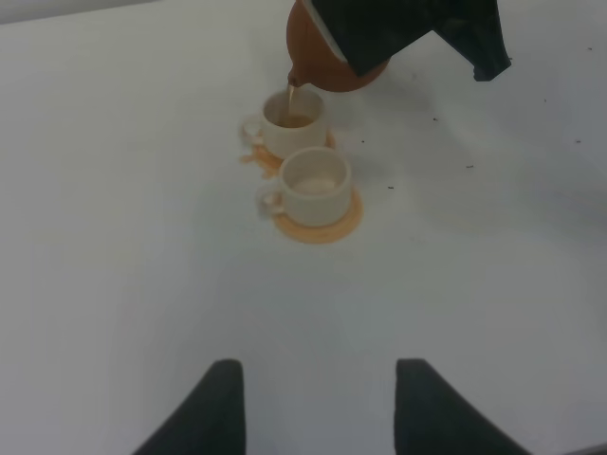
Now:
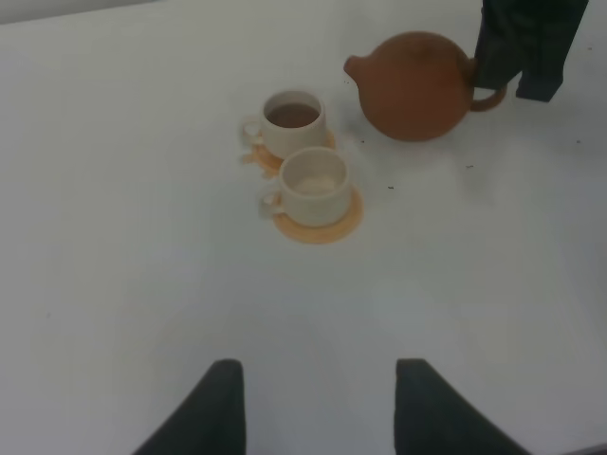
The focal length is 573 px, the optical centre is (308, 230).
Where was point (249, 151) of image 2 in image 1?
[249, 150]
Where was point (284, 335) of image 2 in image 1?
[283, 335]
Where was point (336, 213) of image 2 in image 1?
[336, 213]
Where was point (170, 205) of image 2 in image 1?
[170, 205]
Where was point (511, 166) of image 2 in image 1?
[512, 166]
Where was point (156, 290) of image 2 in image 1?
[155, 290]
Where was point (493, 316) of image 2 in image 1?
[493, 316]
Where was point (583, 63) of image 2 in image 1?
[584, 62]
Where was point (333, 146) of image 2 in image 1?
[333, 146]
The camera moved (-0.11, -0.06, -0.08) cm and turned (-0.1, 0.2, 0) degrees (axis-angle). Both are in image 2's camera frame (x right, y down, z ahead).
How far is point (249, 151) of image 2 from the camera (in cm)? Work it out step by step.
Match in image 1: (249, 150)
Lens distortion: small
Corrected for the turn = (249, 150) rotated by (0.1, -0.2, 0) degrees = (247, 149)
Parallax in x = 247 − 249 = -2 px, too small to triangulate
Depth by eye ≈ 41.4 cm
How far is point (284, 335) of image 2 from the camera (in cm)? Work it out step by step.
Match in image 1: (283, 335)
Lens distortion: small
Corrected for the turn = (283, 335) rotated by (0.1, -0.2, 0) degrees = (281, 334)
Parallax in x = 281 − 284 = -3 px, too small to triangulate
Depth by eye ≈ 32.5 cm
